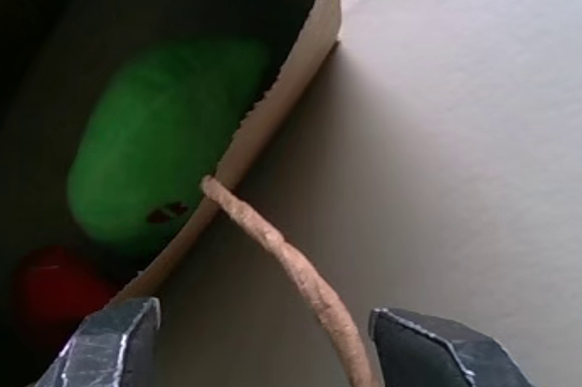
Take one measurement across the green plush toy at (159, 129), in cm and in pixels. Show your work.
True size ≈ 8.5 cm
Edges: (99, 241), (210, 37)
Apparent size = √((210 - 99)² + (241 - 37)²) = 232 px
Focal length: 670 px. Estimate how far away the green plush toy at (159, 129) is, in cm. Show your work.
Depth = focal length · true size / apparent size = 670 · 8.5 / 232 = 24.5 cm
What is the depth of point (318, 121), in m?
0.237
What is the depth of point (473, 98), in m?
0.192
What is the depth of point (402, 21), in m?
0.230
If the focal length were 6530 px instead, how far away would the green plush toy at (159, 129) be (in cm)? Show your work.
Depth = focal length · true size / apparent size = 6530 · 8.5 / 232 = 239.2 cm
